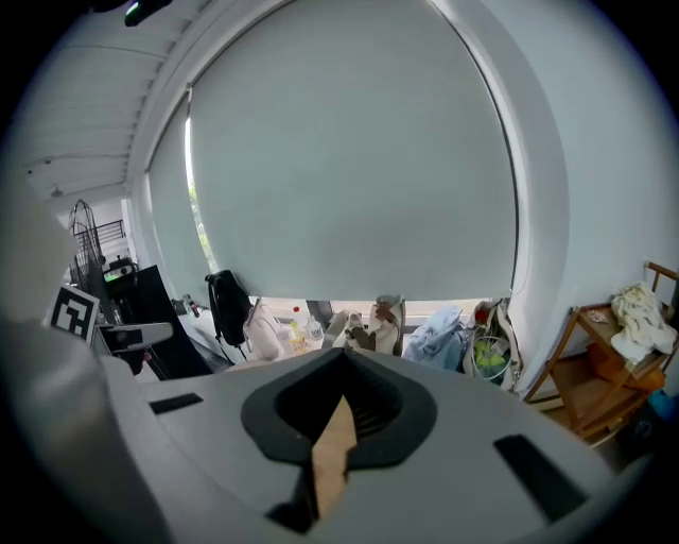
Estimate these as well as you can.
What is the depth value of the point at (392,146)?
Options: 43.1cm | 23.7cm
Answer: 43.1cm
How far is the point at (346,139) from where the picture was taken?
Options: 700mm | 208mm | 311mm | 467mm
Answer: 467mm
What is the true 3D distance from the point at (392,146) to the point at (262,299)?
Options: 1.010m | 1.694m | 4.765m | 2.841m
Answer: 1.010m
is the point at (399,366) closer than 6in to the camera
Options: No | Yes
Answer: Yes
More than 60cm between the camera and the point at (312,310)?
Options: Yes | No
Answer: Yes
